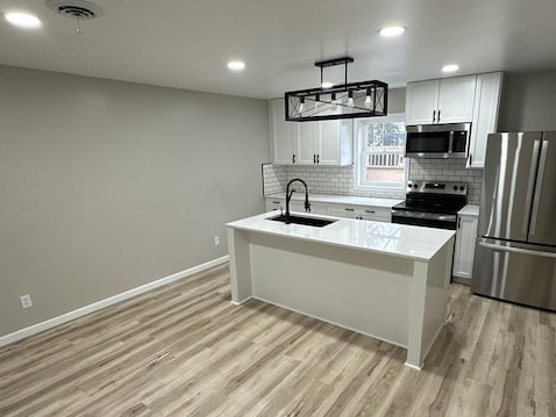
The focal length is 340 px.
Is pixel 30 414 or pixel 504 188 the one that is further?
pixel 504 188

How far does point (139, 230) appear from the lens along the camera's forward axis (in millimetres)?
3922

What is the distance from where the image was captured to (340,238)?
2795 millimetres

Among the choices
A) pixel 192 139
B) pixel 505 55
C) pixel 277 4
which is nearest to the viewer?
pixel 277 4

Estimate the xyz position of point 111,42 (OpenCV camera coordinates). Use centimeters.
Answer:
(-112, -111, 240)

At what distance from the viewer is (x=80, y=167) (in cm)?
339

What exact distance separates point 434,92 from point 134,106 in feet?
11.0

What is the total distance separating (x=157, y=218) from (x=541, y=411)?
3.89m

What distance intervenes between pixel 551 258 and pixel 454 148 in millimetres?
1480

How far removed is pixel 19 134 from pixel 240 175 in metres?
2.72

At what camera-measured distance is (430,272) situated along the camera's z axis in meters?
2.46

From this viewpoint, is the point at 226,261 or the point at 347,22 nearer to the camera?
the point at 347,22

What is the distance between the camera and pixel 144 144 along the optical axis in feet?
12.8

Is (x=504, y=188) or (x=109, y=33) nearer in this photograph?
(x=109, y=33)

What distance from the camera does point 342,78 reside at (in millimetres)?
3714

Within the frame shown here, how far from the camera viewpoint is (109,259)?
12.1ft

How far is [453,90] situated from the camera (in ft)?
12.6

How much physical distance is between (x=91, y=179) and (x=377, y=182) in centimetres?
368

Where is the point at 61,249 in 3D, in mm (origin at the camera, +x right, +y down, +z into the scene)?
(-2077, 400, 3294)

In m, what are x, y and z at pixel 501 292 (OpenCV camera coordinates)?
(2.36, 0.89, 3.49)

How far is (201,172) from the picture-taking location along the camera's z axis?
180 inches

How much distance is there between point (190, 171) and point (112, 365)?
2464 millimetres

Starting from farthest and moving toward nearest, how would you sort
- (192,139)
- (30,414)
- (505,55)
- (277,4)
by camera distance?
(192,139)
(505,55)
(30,414)
(277,4)
